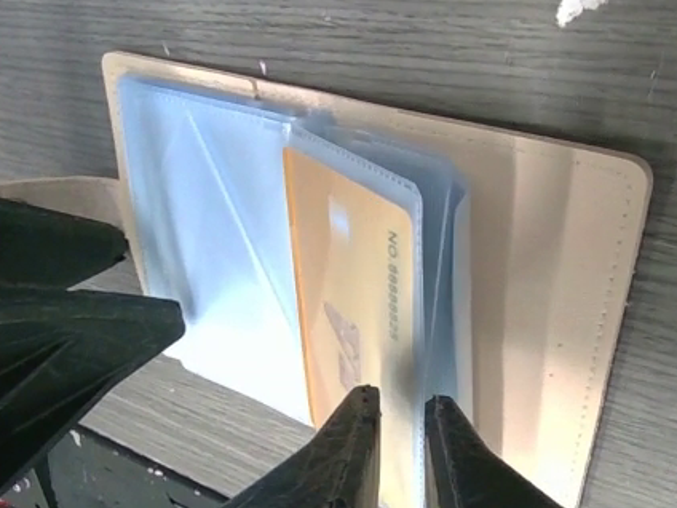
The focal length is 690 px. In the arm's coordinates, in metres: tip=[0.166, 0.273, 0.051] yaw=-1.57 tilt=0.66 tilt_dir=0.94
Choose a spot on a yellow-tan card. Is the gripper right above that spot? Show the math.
Yellow-tan card: pixel (356, 262)
Spot straight below the gripper: (458, 354)
Offset right in the picture ~ -0.020 m
Offset up in the picture ~ 0.024 m
Picture right, in the arm's axes = (cos(yaw), sin(yaw)) = (cos(-1.57), sin(-1.57)) = (0.001, -1.000)
Picture up, in the arm's axes = (-sin(yaw), cos(yaw)) = (1.000, 0.001)
Move = offset right * picture right + offset up * picture up = -0.020 * (0.001, -1.000) + 0.024 * (1.000, 0.001) = (0.024, 0.020) m
New position = tip + move = (0.166, 0.273) + (0.024, 0.020) = (0.190, 0.293) m
Length of the move = sqrt(0.024**2 + 0.020**2) = 0.031 m
Lined up (within 0.02 m)? 0.031 >= 0.02, so no
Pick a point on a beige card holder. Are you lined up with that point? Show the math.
Beige card holder: pixel (558, 190)
Spot straight below the gripper: (458, 354)
Offset right in the picture ~ 0.017 m
Offset up in the picture ~ 0.041 m
Picture right, in the arm's axes = (cos(yaw), sin(yaw)) = (cos(-1.57), sin(-1.57)) = (0.001, -1.000)
Picture up, in the arm's axes = (-sin(yaw), cos(yaw)) = (1.000, 0.001)
Move = offset right * picture right + offset up * picture up = 0.017 * (0.001, -1.000) + 0.041 * (1.000, 0.001) = (0.041, -0.017) m
New position = tip + move = (0.166, 0.273) + (0.041, -0.017) = (0.207, 0.256) m
Length of the move = sqrt(0.041**2 + (-0.017)**2) = 0.044 m
Lined up (within 0.02 m)? 0.044 >= 0.02, so no
